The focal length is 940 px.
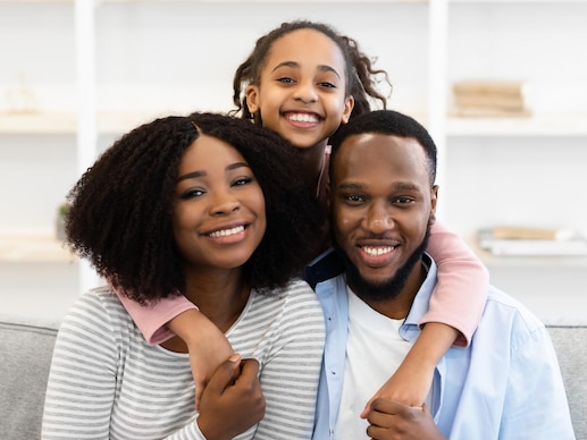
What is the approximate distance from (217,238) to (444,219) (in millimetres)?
2068

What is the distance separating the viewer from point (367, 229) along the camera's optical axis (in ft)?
5.01

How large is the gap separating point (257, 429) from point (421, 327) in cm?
33

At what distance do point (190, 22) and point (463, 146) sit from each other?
3.63 feet

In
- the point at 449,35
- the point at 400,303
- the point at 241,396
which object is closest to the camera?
the point at 241,396

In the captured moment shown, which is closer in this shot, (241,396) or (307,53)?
(241,396)

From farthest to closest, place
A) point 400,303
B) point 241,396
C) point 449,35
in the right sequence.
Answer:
1. point 449,35
2. point 400,303
3. point 241,396

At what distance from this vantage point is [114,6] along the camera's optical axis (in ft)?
11.3

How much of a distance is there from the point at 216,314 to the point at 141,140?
32 cm

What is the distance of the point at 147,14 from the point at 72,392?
228cm

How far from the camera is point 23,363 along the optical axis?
1.72 meters

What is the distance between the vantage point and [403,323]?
5.28ft

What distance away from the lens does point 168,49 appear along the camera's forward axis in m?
3.47

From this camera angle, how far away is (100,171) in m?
1.49

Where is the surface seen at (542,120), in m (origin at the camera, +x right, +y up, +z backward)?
(0.84, 0.33, -3.17)

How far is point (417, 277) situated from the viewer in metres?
1.66

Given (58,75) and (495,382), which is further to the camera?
(58,75)

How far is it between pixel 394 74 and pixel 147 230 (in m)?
2.15

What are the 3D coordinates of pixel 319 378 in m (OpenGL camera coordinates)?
(0.04, -0.27, -1.58)

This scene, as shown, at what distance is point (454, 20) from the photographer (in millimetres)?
3414

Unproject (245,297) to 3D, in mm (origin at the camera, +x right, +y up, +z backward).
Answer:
(-81, -132, -1599)

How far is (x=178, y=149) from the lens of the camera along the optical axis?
4.75ft

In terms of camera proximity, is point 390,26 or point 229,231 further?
point 390,26
